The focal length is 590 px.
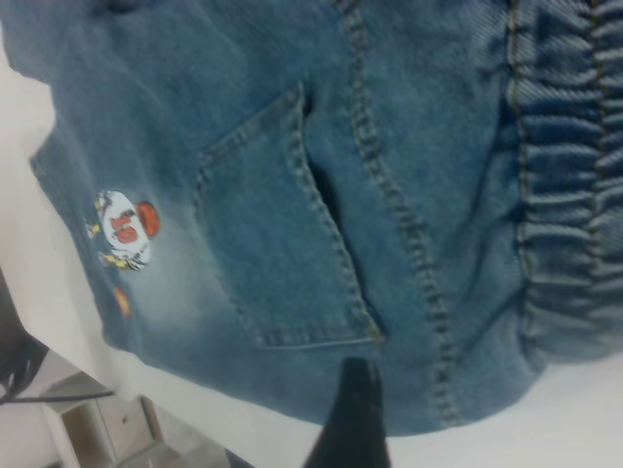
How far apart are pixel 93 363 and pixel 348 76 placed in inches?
21.54

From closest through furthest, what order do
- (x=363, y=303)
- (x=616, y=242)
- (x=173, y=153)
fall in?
(x=616, y=242)
(x=363, y=303)
(x=173, y=153)

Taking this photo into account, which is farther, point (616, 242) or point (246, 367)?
point (246, 367)

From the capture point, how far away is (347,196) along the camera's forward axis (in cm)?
25.5

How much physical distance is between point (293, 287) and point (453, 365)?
0.09m

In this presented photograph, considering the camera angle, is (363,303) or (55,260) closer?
(363,303)

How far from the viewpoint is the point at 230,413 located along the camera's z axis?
454 mm

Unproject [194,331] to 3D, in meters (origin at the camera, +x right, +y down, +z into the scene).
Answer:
(-0.078, 0.064, 0.414)

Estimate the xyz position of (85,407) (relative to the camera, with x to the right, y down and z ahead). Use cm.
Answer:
(-110.8, 84.1, 299.1)

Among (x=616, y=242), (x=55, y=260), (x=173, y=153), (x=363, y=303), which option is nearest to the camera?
(x=616, y=242)

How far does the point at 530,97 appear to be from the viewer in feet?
0.62

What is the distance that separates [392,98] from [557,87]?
2.29 inches

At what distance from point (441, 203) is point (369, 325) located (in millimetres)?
76

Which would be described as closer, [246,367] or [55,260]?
[246,367]

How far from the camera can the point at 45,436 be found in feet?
10.53

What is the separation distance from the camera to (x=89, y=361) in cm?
68.4

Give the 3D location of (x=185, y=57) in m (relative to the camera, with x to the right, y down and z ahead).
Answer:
(-0.061, -0.092, 0.300)

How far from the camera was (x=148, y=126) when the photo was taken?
36.1 cm

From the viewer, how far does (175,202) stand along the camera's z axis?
1.227ft

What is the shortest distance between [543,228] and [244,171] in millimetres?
157

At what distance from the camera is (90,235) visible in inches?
20.68

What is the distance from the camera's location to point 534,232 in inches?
8.19

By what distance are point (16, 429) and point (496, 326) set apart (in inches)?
134.89
